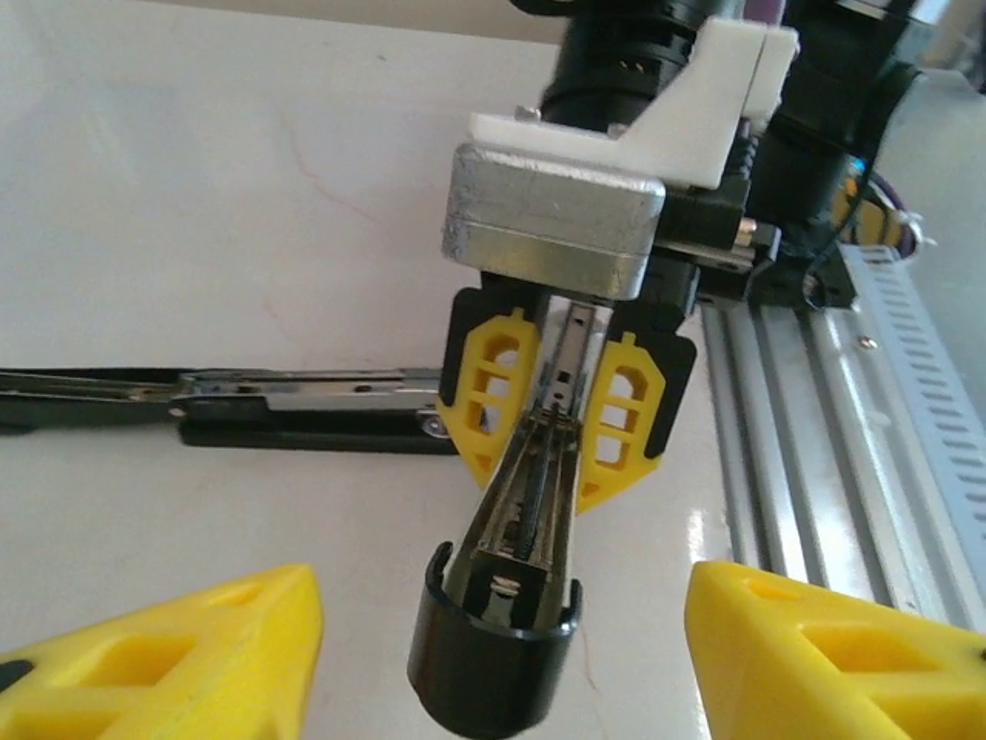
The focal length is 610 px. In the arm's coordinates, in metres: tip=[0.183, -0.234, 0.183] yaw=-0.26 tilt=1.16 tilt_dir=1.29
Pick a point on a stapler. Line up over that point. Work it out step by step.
Stapler: at (532, 517)
Going straight down, the gripper lands at: (502, 611)
Error right in the image ≈ 0.007 m
Error up in the image ≈ 0.026 m
Image right, in the arm's axes = (cos(yaw), sin(yaw)) = (cos(-0.26), sin(-0.26)) = (0.966, -0.257)
Image up, in the arm's axes = (-sin(yaw), cos(yaw)) = (0.257, 0.966)
Move = error right × image right + error up × image up = 0.007 × (0.966, -0.257) + 0.026 × (0.257, 0.966) = (0.013, 0.023) m
Target = tip + move = (0.183, -0.234) + (0.013, 0.023) = (0.196, -0.211) m
Length of the move = √(0.013² + 0.023²) = 0.026 m
Already lined up (within 0.02 m)? 0.026 ≥ 0.02, so no
